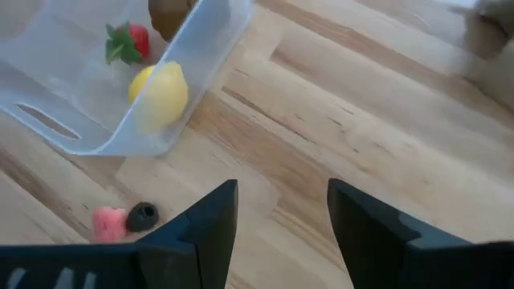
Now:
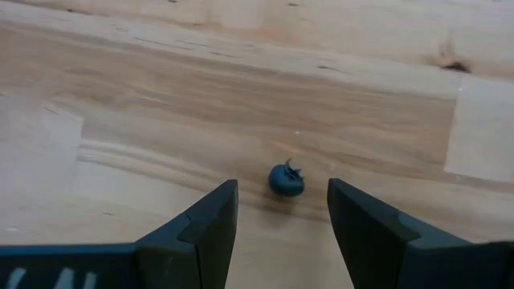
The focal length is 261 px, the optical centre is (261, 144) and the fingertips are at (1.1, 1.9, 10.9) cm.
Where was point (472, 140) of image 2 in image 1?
out of view
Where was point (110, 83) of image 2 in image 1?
[303, 181]
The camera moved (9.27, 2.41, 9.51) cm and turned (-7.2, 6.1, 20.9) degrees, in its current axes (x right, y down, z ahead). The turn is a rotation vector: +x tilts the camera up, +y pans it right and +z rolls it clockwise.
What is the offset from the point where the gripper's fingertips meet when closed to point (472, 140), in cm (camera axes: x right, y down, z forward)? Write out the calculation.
Same point in image 1: out of view, so can't triangulate
Depth ≈ 11.8 cm
Right of the camera ≈ 9.7 cm
Down from the camera ≈ -0.2 cm
Offset = (right, down, depth) − fingertips = (9.7, -0.2, 11.8) − (1.1, 1.9, 10.9) = (8.6, -2.1, 0.9) cm
Between the fingers? no
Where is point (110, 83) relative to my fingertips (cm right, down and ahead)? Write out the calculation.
Same point in image 1: (303, 181)
Lens distortion: small
Corrected for the turn = (303, 181) rotated by (7.2, -6.1, -20.9) degrees = (280, 136)
Shift in x = 280 − 110 = 170 px
Pixels from centre = 280 − 261 = 19 px
Depth = (focal length × move right − pixels from centre × move ahead) / shift = (261 × 9.27 − 19 × 9.51) / 170 = (2419.47 − 180.69) / 170 = 2238.78 / 170 = 13.2 cm
Right of the camera = (x − centre x) × depth / focal length = (110 − 261) × 13.2 / 261 = -7.6 cm
Down from the camera = (y − centre y) × depth / focal length = (83 − 144) × 13.2 / 261 = -3.1 cm
Offset = (right, down, depth) − fingertips = (-7.6, -3.1, 13.2) − (1.1, 1.9, 10.9) = (-8.7, -5.0, 2.3) cm
Between the fingers? no
